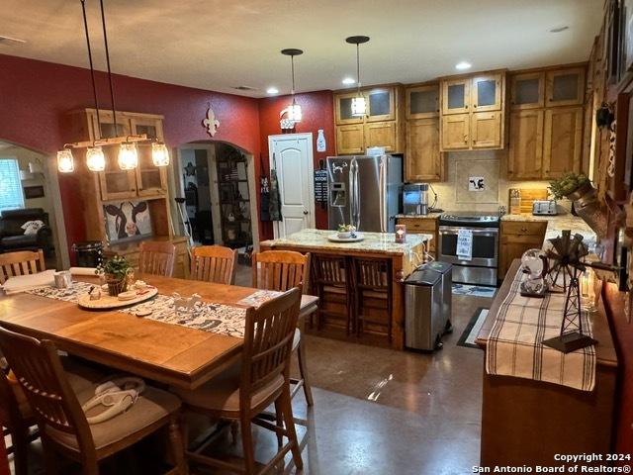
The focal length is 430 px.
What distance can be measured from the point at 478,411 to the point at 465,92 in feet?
13.2

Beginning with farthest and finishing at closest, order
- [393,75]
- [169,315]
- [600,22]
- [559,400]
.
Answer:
[393,75], [600,22], [169,315], [559,400]

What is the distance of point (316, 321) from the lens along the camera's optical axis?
4254mm

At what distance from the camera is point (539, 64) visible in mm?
4965

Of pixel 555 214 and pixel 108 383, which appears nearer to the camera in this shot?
pixel 108 383

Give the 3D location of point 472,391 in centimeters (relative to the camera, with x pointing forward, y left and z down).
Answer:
(303, -109, 108)

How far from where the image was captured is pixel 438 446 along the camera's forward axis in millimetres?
2443

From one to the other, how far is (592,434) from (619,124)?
4.13ft

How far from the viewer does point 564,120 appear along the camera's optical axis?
5090mm

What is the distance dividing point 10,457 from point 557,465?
285 cm

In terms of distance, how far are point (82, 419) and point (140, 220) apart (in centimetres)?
373

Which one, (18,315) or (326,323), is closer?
(18,315)

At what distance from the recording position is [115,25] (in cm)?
306

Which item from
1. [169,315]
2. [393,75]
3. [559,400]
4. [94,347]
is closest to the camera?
[559,400]

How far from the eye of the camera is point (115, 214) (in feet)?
16.0

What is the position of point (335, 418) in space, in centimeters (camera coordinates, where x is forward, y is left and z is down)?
(277, -12, 116)

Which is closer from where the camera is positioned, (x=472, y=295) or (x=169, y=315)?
(x=169, y=315)

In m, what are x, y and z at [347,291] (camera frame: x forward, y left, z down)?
(3.96, -0.29, 0.49)

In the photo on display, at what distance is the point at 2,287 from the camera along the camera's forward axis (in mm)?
2949

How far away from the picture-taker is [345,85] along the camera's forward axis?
5.81 meters

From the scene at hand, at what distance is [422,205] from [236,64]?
303cm

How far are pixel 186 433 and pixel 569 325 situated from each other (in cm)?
188

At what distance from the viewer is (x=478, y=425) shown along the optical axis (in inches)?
104
